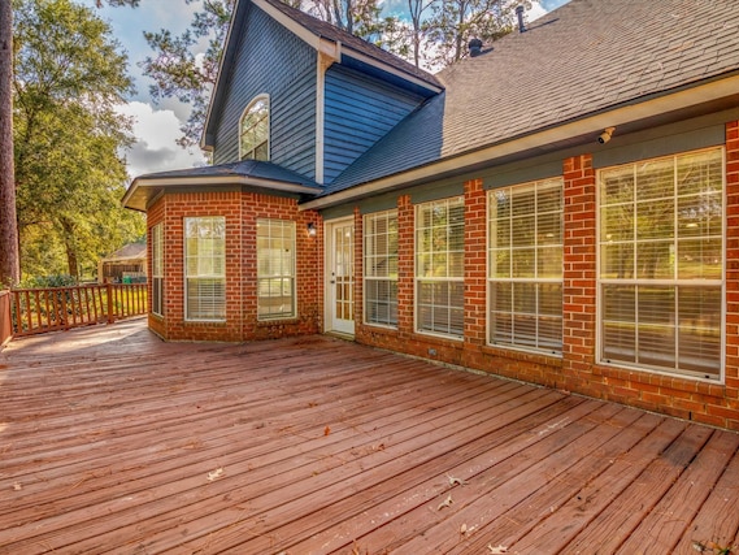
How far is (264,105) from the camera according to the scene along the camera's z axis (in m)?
8.88

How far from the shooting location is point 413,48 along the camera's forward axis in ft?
47.5

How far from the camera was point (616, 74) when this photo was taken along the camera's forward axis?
3803 mm

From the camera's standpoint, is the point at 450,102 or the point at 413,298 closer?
the point at 413,298

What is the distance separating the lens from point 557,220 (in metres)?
3.90

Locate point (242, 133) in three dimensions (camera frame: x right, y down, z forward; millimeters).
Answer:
(-3388, -3814, 9681)

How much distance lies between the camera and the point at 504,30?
13561mm

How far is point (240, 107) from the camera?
973 cm

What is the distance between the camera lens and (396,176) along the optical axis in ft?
16.0

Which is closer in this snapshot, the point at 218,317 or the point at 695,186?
the point at 695,186

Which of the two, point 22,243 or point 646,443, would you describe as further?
point 22,243

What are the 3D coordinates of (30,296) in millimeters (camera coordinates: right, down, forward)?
(-6980, 403, 7305)

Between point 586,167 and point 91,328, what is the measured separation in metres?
9.44

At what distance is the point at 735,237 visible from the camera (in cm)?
287

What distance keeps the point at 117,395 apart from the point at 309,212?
14.6ft

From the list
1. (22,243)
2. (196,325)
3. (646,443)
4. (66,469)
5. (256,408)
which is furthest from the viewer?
(22,243)

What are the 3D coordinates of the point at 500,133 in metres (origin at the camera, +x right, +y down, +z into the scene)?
(1.41, -1.56, 4.10)

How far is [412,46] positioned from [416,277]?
42.2 ft

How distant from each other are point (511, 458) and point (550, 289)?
208cm

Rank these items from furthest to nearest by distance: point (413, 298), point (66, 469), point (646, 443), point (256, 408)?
point (413, 298), point (256, 408), point (646, 443), point (66, 469)

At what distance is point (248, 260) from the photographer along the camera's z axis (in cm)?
639

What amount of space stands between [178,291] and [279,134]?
13.4ft

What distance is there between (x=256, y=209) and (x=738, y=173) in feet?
19.5
